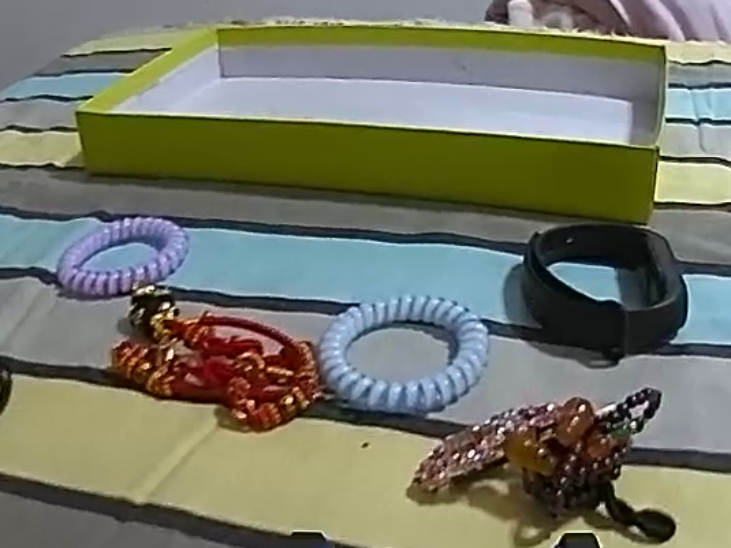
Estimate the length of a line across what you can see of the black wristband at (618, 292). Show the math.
Actual size: about 5.4 cm
Opposite edges: (526, 292), (686, 292)
Size in the image = 686 - 526 = 160 px
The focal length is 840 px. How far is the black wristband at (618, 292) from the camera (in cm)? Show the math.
Depth = focal length * actual size / size in the image = 840 * 5.4 / 160 = 28.4 cm
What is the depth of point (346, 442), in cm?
24.1
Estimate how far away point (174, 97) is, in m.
0.469
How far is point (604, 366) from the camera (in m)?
0.266
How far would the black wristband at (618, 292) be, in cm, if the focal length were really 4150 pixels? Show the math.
Depth = focal length * actual size / size in the image = 4150 * 5.4 / 160 = 140.1 cm
